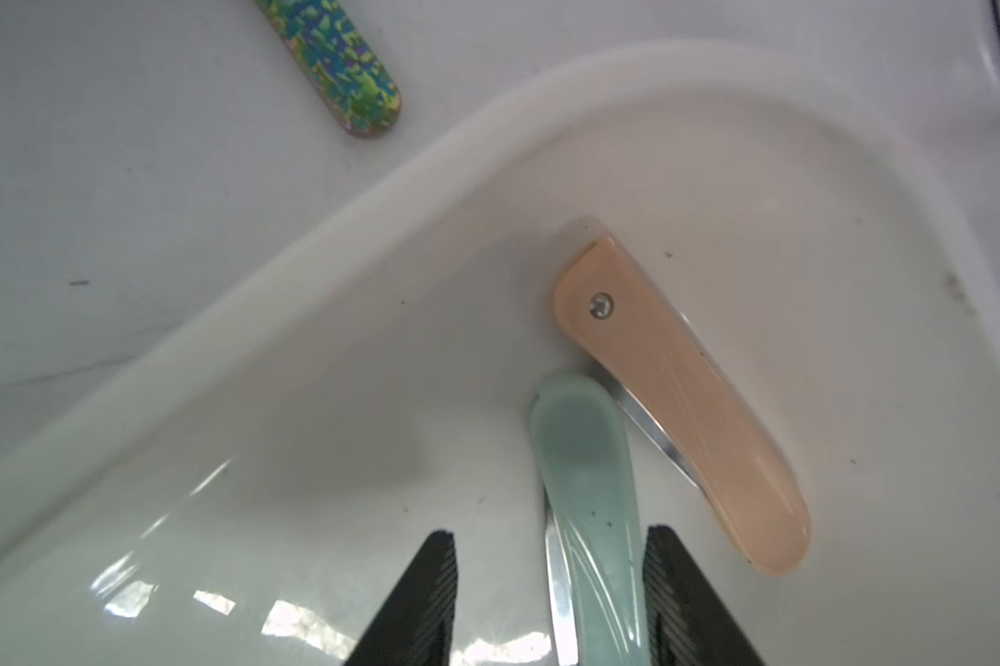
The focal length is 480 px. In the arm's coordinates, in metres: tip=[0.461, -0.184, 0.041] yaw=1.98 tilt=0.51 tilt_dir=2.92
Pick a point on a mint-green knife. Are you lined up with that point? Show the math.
Mint-green knife: at (595, 514)
Spot straight below the gripper: (502, 495)
Gap right in the image ≈ 0.019 m
Gap up in the image ≈ -0.003 m
Image right, in the arm's axes = (cos(yaw), sin(yaw)) = (cos(1.98), sin(1.98)) = (-0.398, 0.917)
Image up, in the arm's axes = (-sin(yaw), cos(yaw)) = (-0.917, -0.398)
Move = gap right × image right + gap up × image up = 0.019 × (-0.398, 0.917) + (-0.003) × (-0.917, -0.398) = (-0.005, 0.019) m
Target = tip + move = (0.461, -0.184) + (-0.005, 0.019) = (0.456, -0.165) m
Distance to move = √((-0.005)² + 0.019²) = 0.01965 m
Lined up (within 0.02 m)? 0.01965 < 0.02, so yes
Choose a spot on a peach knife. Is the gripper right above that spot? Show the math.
Peach knife: at (675, 411)
Spot straight below the gripper: (502, 495)
Gap right in the image ≈ 0.042 m
Gap up in the image ≈ 0.018 m
Image right, in the arm's axes = (cos(yaw), sin(yaw)) = (cos(1.98), sin(1.98)) = (-0.398, 0.917)
Image up, in the arm's axes = (-sin(yaw), cos(yaw)) = (-0.917, -0.398)
Move = gap right × image right + gap up × image up = 0.042 × (-0.398, 0.917) + 0.018 × (-0.917, -0.398) = (-0.033, 0.031) m
Target = tip + move = (0.461, -0.184) + (-0.033, 0.031) = (0.428, -0.153) m
Distance to move = √((-0.033)² + 0.031²) = 0.045 m
Lined up (within 0.02 m)? 0.045 ≥ 0.02, so no
